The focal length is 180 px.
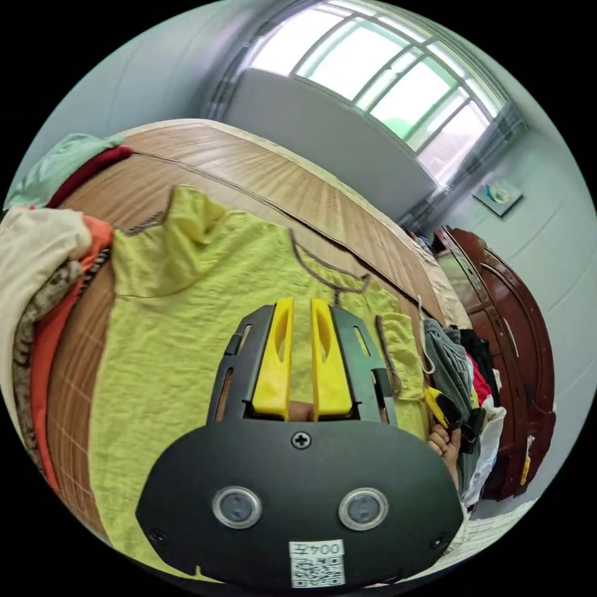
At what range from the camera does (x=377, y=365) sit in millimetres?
77

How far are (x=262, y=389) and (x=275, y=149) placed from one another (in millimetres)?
1291

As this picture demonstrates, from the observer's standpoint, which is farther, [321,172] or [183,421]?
[321,172]

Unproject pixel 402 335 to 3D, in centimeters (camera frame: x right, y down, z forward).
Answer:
(27.7, 8.4, 42.5)

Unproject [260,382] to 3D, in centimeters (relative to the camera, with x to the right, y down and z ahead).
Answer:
(-1.7, 3.3, 7.0)

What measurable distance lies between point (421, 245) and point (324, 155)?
4.532ft

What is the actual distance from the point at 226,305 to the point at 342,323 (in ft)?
0.665

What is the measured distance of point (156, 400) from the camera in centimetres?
14.2

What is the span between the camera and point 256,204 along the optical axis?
1.368 feet

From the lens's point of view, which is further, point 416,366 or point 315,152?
point 315,152

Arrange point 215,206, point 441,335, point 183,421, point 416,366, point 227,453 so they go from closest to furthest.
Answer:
1. point 227,453
2. point 183,421
3. point 215,206
4. point 416,366
5. point 441,335

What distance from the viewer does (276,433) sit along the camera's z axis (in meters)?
0.048

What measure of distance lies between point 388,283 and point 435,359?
0.308 meters

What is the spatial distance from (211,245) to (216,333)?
143 millimetres

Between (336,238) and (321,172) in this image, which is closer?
(336,238)

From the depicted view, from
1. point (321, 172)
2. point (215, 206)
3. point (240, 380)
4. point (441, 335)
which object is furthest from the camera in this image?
point (321, 172)

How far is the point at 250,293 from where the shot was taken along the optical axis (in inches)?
11.15

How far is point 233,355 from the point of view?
0.081 meters

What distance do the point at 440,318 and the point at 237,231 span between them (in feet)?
3.347

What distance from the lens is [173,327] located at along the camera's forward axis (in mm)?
194

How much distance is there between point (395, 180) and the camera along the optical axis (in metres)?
1.569

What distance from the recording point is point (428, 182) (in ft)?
4.850

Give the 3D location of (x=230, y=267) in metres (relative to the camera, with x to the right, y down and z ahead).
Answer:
(-0.118, -0.062, 0.283)
